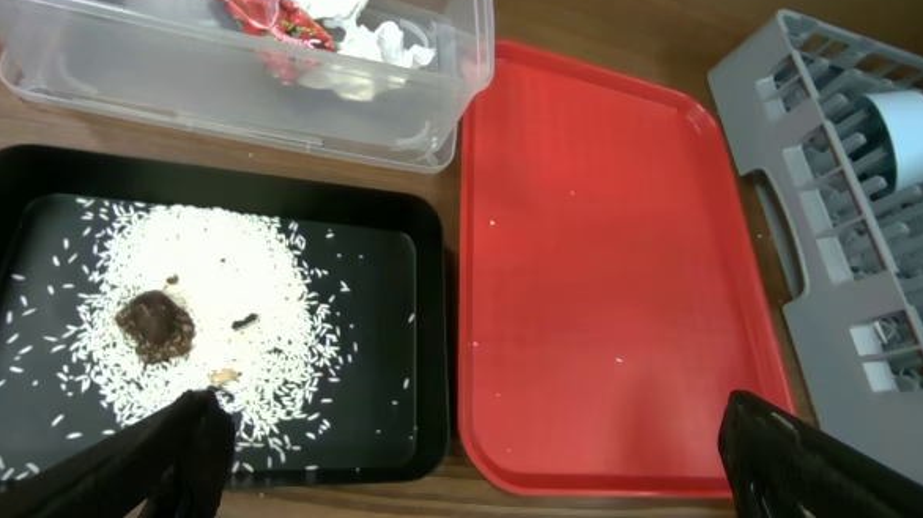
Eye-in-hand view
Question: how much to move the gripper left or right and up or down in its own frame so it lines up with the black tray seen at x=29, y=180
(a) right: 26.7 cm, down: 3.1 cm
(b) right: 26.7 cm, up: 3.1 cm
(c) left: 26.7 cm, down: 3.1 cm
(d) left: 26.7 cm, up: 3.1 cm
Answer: c

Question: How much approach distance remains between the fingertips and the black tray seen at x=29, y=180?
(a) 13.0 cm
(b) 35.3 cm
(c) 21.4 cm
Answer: c

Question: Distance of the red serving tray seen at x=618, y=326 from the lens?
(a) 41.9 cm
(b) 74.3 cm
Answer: a

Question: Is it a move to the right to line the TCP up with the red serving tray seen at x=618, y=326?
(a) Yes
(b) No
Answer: a

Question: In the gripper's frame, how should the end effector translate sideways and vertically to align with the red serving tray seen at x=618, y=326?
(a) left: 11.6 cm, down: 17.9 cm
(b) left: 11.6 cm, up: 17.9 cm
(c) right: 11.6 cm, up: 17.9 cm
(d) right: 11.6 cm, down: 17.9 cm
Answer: d

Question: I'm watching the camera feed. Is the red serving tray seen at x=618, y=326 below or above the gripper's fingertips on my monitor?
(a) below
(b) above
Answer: b

